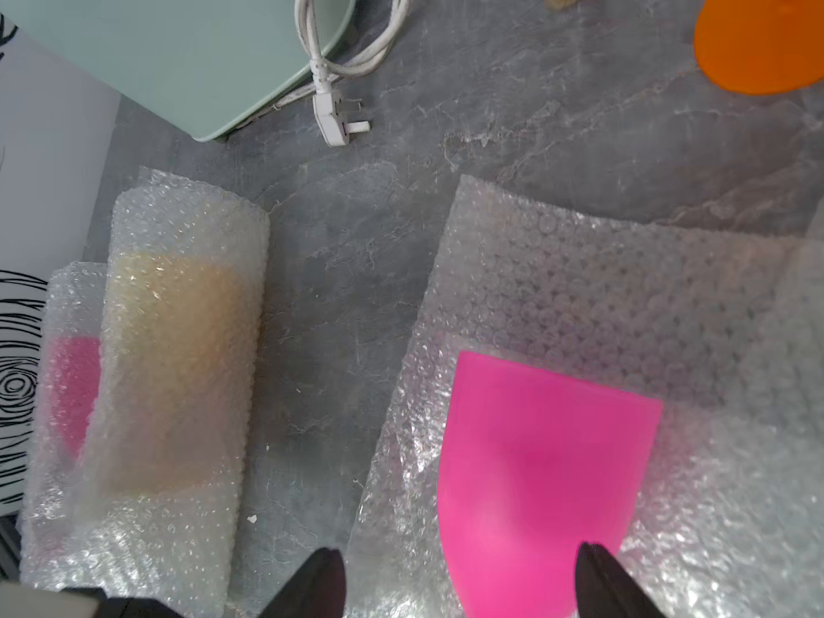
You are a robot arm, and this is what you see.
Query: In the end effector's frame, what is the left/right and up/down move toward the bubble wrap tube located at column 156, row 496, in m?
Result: left by 0.216 metres; down by 0.123 metres
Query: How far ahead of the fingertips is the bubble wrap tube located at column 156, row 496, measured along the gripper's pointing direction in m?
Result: 0.135 metres
